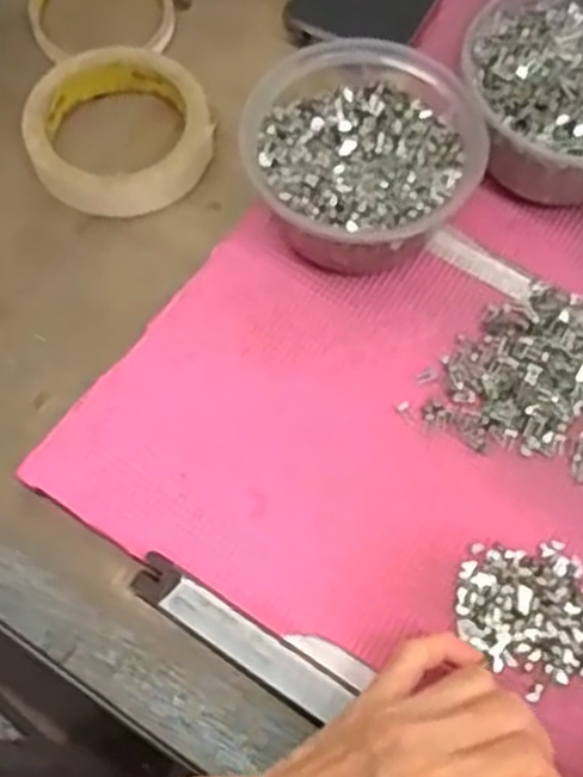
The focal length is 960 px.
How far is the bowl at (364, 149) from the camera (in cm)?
48.1
